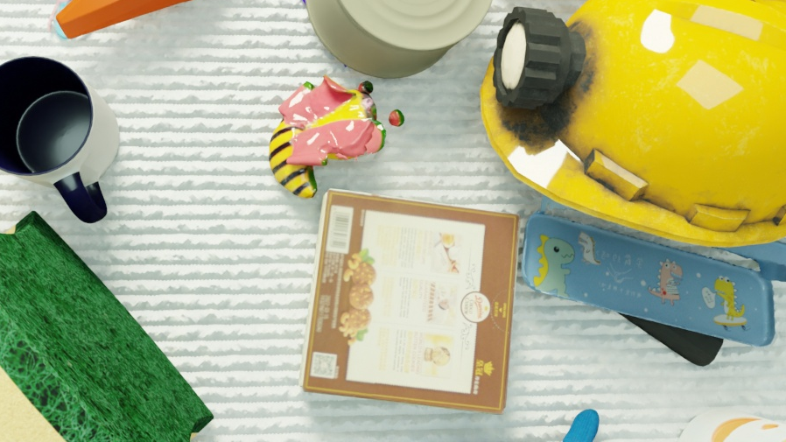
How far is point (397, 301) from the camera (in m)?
0.56
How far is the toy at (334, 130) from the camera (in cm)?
59.6
